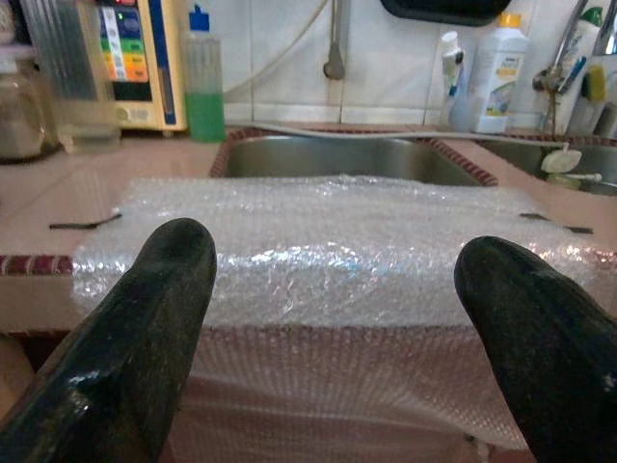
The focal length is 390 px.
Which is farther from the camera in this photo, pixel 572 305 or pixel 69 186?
pixel 69 186

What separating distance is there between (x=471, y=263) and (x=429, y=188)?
387mm

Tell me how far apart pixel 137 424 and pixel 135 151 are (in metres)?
0.619

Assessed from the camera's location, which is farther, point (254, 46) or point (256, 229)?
point (254, 46)

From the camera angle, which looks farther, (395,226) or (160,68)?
(160,68)

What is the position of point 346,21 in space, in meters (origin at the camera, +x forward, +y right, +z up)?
(0.764, 0.069, 0.419)

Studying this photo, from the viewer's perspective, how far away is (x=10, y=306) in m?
0.346

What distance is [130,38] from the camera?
58.0 cm

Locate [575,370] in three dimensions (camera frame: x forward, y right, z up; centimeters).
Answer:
(6.2, 4.3, -2.2)

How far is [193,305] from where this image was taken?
0.280 ft

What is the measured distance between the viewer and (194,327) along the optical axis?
0.088m

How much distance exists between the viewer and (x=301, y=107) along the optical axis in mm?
831

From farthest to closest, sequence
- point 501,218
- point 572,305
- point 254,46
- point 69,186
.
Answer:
point 254,46, point 69,186, point 501,218, point 572,305

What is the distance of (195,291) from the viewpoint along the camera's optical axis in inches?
3.41

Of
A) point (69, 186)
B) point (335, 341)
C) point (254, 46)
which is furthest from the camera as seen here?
point (254, 46)

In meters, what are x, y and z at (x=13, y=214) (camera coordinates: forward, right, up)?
(0.410, -0.320, 0.019)

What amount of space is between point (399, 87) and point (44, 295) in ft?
2.468

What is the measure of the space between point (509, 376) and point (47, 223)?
447 mm

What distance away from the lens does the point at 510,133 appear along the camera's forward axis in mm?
844

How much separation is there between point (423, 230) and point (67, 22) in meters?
0.533

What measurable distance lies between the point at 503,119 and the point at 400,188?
500mm

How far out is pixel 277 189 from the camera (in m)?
0.446

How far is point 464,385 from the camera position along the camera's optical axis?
0.408 metres
